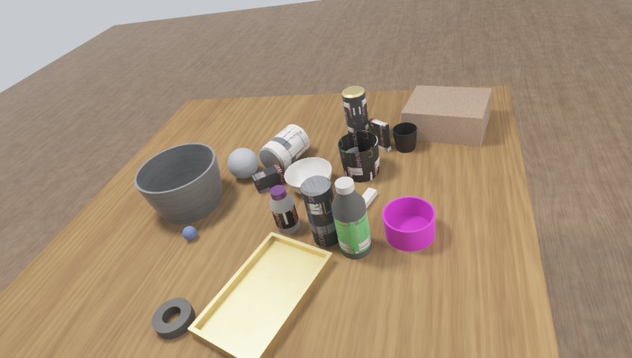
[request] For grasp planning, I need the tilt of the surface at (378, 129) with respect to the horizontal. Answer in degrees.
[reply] 89
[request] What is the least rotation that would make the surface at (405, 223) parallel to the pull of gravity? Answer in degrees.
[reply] 90
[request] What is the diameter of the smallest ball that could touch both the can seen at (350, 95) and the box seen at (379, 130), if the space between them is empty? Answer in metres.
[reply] 0.014
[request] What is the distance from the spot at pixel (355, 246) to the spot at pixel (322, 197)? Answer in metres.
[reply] 0.104
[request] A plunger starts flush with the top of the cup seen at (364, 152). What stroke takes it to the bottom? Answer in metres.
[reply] 0.074
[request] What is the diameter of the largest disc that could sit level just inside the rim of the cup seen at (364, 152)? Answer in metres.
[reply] 0.081
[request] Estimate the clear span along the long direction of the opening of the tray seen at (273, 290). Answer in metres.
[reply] 0.213
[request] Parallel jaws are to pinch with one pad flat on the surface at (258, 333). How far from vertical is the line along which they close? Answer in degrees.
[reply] 0
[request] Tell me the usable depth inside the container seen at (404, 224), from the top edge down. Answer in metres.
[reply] 0.043
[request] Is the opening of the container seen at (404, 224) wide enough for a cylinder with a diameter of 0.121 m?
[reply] no
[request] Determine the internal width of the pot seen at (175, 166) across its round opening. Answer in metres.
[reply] 0.167
